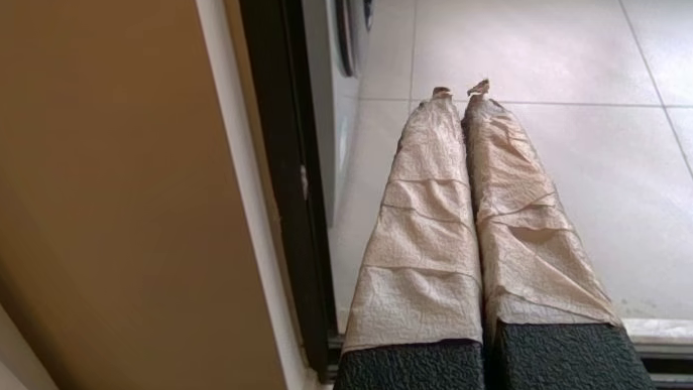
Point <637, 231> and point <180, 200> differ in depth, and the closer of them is point <180, 200>.
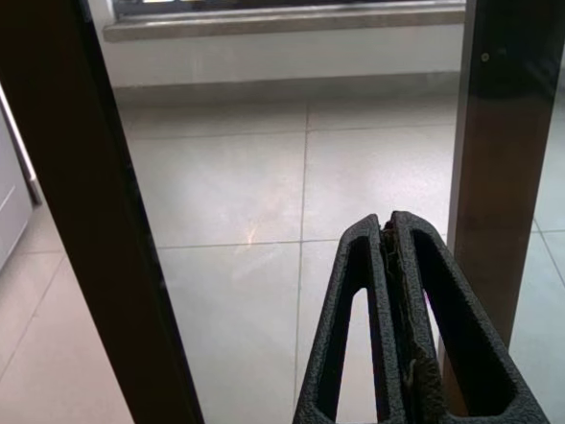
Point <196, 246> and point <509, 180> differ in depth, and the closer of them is point <509, 180>.
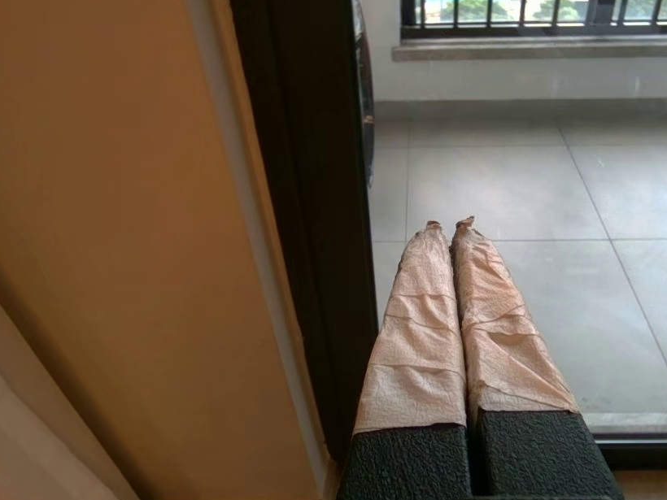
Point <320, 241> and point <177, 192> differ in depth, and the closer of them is point <177, 192>.
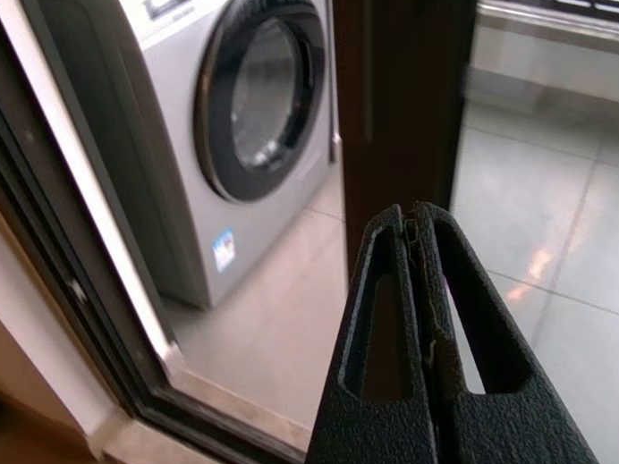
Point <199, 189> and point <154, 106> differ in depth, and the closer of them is point <154, 106>.
